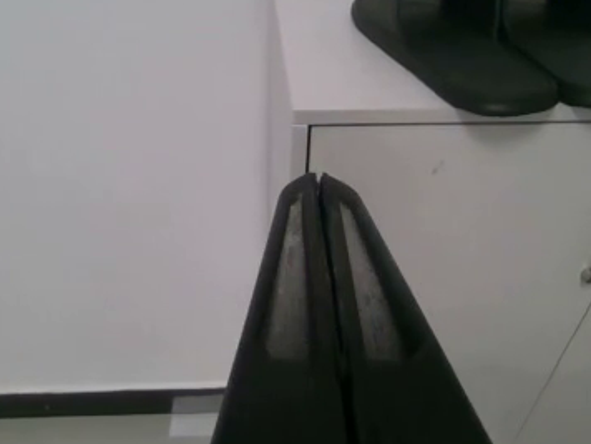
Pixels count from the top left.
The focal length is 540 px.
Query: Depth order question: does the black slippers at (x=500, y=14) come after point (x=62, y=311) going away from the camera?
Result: No.
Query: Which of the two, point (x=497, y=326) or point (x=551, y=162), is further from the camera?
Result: Point (x=497, y=326).
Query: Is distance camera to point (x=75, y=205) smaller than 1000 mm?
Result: Yes.
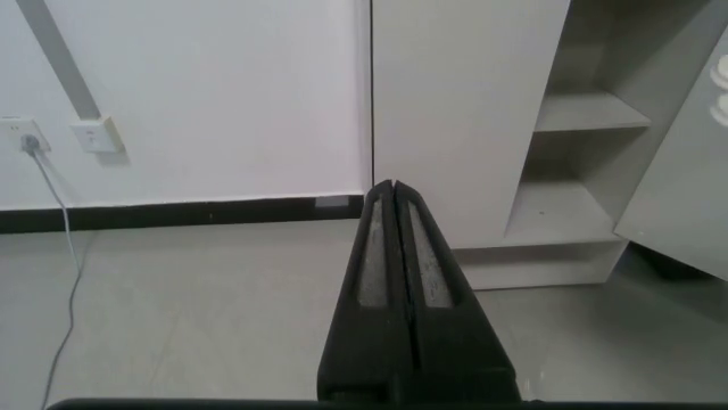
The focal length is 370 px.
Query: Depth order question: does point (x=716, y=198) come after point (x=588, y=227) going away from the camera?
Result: No.
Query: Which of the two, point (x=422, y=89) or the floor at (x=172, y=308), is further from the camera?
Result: The floor at (x=172, y=308).
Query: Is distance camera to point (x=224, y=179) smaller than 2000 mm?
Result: Yes.
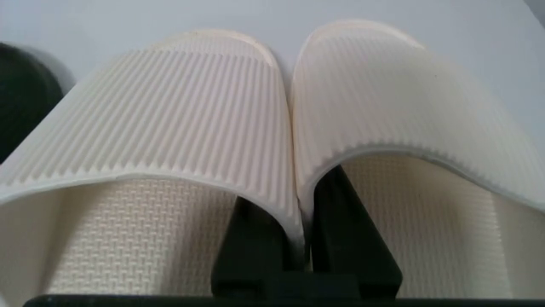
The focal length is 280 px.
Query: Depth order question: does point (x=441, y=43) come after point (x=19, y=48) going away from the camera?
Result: Yes.
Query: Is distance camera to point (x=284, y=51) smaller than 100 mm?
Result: No.
